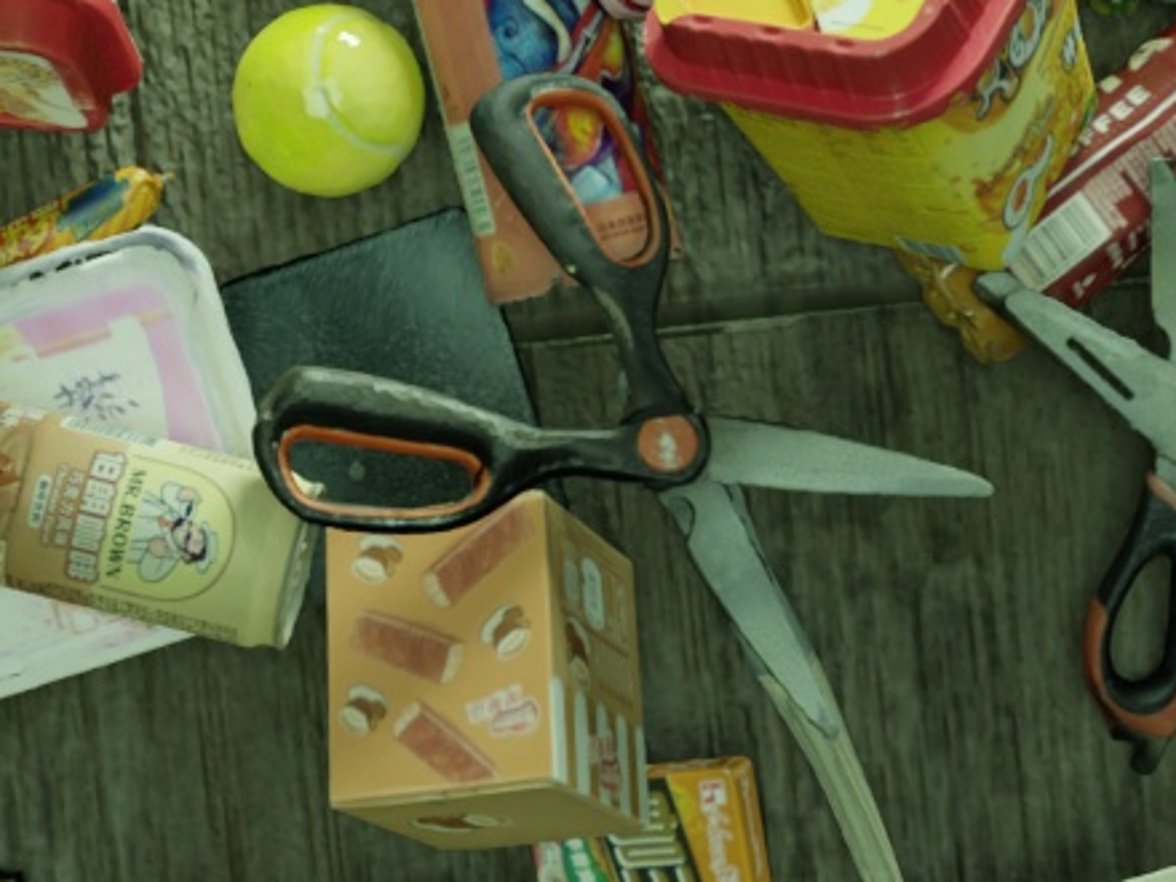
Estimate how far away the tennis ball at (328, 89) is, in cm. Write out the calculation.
Edges: (230, 96), (426, 96)
Actual size parallel to the image plane ≈ 6.6 cm
Size in the image = 426 - 230 = 196 px
Focal length ≈ 2450 px
Depth = focal length · actual size / size in the image = 2450 · 6.6 / 196 = 82.5 cm
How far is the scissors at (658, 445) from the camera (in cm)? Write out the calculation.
Edges: (475, 118), (990, 492)
Actual size parallel to the image plane ≈ 19.5 cm
Size in the image = √((990 - 475)² + (492 - 118)²) = 636 px
Depth = focal length · actual size / size in the image = 2450 · 19.5 / 636 = 75.1 cm
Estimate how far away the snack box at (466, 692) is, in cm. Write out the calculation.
Edges: (520, 497), (520, 847)
Actual size parallel to the image plane ≈ 11.4 cm
Size in the image = 847 - 497 = 350 px
Depth = focal length · actual size / size in the image = 2450 · 11.4 / 350 = 79.8 cm
